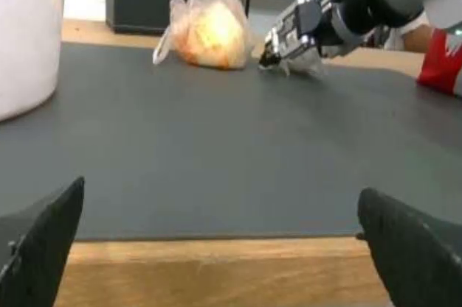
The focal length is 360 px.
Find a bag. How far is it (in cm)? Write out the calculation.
Pixel: (208, 32)
Edge pixels: (169, 25), (250, 30)
Span in the image = √((250 − 169)² + (30 − 25)²) = 81 px
Physical span ≈ 9.9 cm
Depth = focal length × physical span ÷ span in the image = 360 × 9.9 ÷ 81 = 44.0 cm
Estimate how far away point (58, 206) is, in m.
0.104
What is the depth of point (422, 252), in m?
0.093
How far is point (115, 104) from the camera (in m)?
0.280
